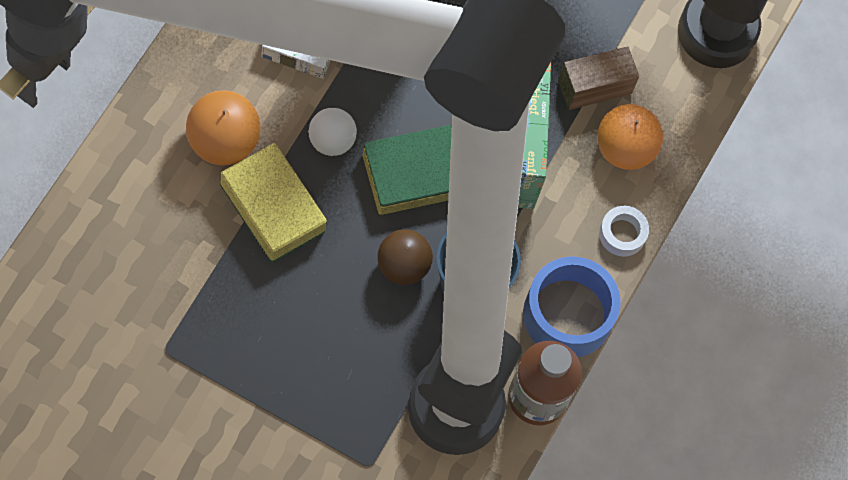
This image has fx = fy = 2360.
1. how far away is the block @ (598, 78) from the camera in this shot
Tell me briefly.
2.49 m.
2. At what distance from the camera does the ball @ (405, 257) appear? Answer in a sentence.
That's 2.39 m.
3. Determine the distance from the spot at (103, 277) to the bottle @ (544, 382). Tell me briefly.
About 0.47 m, straight-line.
